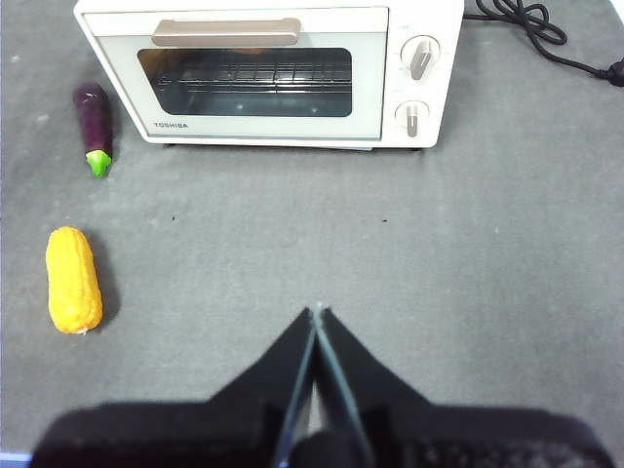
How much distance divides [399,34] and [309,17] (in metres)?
0.083

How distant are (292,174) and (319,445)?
18.56 inches

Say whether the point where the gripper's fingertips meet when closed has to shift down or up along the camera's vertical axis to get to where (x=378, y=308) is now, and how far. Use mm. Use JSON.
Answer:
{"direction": "down", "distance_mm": 51}

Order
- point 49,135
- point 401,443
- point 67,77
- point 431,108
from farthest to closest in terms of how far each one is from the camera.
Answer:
point 67,77
point 49,135
point 431,108
point 401,443

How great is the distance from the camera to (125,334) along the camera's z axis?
442 mm

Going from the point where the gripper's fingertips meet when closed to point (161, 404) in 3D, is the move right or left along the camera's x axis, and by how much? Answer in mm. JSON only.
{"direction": "left", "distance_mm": 21}

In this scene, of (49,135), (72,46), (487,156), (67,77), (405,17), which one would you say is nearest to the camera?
(405,17)

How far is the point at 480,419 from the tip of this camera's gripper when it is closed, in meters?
0.080

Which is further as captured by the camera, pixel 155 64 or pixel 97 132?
pixel 97 132

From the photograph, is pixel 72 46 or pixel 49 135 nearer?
pixel 49 135

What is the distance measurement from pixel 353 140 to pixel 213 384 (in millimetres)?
311

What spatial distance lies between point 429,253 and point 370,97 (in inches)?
7.04

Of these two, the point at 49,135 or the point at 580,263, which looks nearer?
the point at 580,263

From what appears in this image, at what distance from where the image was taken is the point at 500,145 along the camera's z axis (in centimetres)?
55.6

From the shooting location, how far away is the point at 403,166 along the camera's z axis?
0.546m

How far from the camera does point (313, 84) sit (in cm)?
46.6

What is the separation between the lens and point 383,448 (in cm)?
6.0

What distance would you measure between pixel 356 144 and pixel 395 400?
1.543 feet

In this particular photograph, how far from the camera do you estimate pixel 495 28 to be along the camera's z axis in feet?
2.259

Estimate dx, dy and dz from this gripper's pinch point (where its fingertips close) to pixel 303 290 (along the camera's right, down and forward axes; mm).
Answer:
(-17, 35, 327)

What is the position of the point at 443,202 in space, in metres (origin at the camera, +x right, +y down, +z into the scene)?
(0.144, -0.035, 0.513)

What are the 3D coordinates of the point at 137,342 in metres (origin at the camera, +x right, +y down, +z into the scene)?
(-0.180, 0.109, 0.437)

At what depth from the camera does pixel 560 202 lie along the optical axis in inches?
19.82

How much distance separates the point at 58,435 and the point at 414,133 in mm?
468

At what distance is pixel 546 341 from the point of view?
417mm

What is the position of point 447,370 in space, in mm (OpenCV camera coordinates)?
(117, 127, 408)

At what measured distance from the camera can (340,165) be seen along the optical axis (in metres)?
0.553
